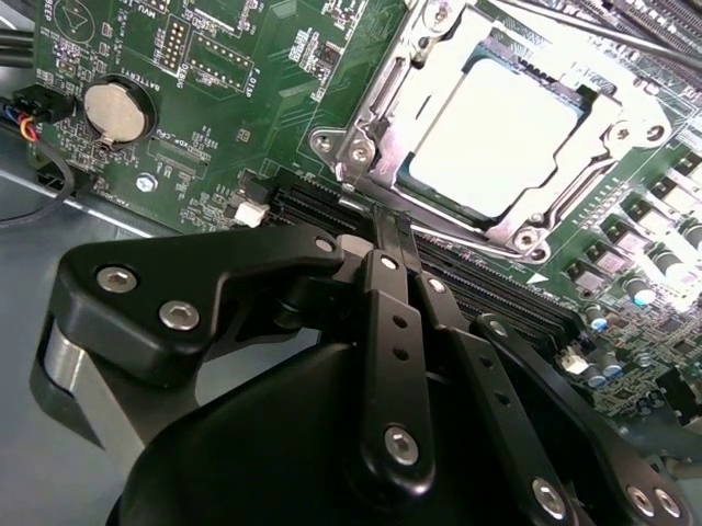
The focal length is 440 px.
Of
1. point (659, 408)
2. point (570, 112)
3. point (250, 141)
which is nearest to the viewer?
point (570, 112)

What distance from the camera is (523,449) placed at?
0.237ft

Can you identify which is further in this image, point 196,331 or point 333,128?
point 333,128

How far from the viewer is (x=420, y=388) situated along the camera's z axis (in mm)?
76

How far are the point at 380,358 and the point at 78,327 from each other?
49mm

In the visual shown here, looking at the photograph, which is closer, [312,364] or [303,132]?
[312,364]

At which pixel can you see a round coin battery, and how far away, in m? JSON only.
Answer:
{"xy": [119, 110], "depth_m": 0.142}

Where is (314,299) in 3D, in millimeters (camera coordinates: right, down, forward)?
(-9, 10, 106)

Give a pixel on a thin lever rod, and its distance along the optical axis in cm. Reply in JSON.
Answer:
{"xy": [592, 29], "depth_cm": 12.3}

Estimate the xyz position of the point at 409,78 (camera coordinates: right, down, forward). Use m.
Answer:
(0.018, -0.055, 0.130)

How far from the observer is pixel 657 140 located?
0.463 ft

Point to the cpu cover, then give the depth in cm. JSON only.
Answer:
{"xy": [384, 104], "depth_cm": 13.6}

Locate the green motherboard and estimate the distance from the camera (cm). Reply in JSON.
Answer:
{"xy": [221, 144], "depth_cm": 15.3}

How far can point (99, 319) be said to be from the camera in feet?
0.21

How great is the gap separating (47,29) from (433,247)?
0.490 feet

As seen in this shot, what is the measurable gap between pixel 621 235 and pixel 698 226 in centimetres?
2.9

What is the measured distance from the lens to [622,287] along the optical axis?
17.8 cm

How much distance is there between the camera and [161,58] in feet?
0.45

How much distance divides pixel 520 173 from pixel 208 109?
10.7 cm

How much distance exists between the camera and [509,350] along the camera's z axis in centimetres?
10.9

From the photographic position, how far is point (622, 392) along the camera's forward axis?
0.21 meters
